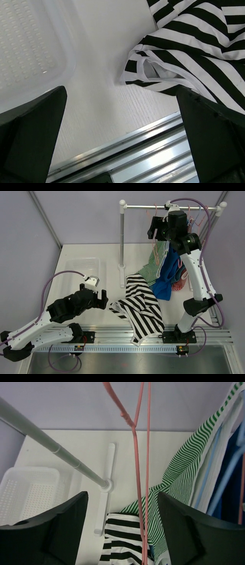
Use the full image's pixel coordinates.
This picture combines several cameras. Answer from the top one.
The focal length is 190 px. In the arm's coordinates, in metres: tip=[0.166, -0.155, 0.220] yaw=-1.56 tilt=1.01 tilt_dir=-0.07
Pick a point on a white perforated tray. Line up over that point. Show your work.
White perforated tray: at (8, 22)
Where the gripper would land: (109, 93)
Offset right in the image ~ -0.190 m
Offset up in the image ~ 0.126 m
Image right, in the arm's axes = (cos(yaw), sin(yaw)) = (cos(-1.56), sin(-1.56)) = (0.011, -1.000)
Image up, in the arm's axes = (-sin(yaw), cos(yaw)) = (1.000, 0.011)
Move = offset right * image right + offset up * image up = -0.190 * (0.011, -1.000) + 0.126 * (1.000, 0.011) = (0.124, 0.191) m
Goal = tip + move = (0.166, -0.155) + (0.124, 0.191) = (0.290, 0.036) m
Distance to move = sqrt(0.124**2 + 0.191**2) = 0.228 m
Lined up before the move (within 0.02 m)? 0.228 >= 0.02, so no
